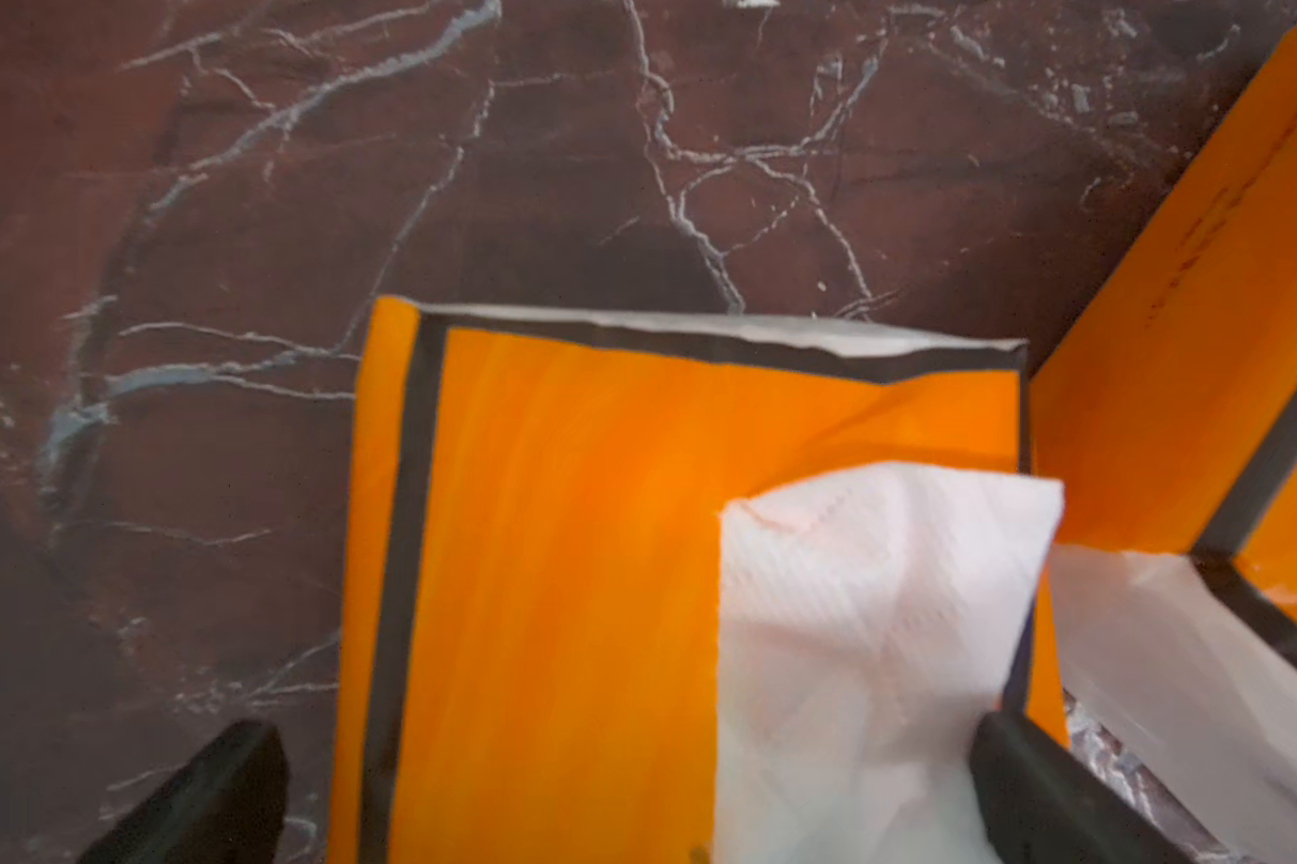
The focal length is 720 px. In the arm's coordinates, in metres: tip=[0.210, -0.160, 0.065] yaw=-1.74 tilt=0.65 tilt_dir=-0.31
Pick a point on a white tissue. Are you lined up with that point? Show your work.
White tissue: at (879, 567)
Spot straight below the gripper: (625, 746)
Offset right in the picture ≈ 0.027 m
Offset up in the picture ≈ 0.024 m
Picture right, in the arm's axes = (cos(yaw), sin(yaw)) = (cos(-1.74), sin(-1.74)) = (-0.168, -0.986)
Picture up, in the arm's axes = (-sin(yaw), cos(yaw)) = (0.986, -0.168)
Move = offset right * picture right + offset up * picture up = 0.027 * (-0.168, -0.986) + 0.024 * (0.986, -0.168) = (0.019, -0.031) m
New position = tip + move = (0.210, -0.160) + (0.019, -0.031) = (0.229, -0.191) m
Distance to move = sqrt(0.019^2 + (-0.031)^2) = 0.036 m
Lined up (within 0.02 m)? 0.036 >= 0.02, so no
